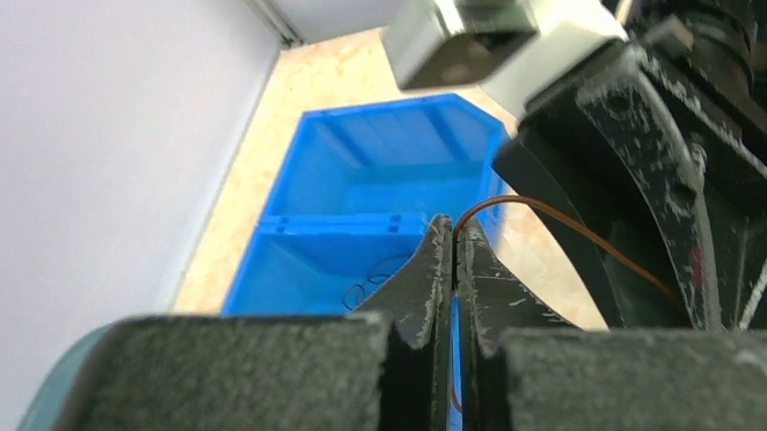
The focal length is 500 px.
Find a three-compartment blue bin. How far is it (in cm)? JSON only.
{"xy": [388, 160], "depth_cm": 64.5}
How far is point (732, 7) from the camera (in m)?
0.203
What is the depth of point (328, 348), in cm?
3.4
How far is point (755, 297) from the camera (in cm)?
14.8
